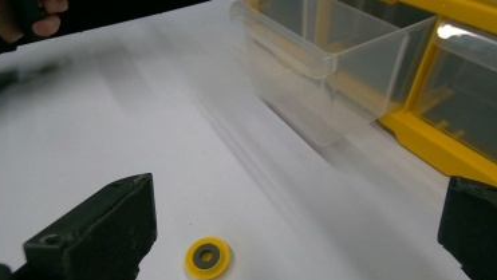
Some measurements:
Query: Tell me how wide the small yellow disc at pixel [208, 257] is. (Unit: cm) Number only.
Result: 3.0
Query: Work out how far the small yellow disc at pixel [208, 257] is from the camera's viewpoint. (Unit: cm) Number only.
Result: 19.6
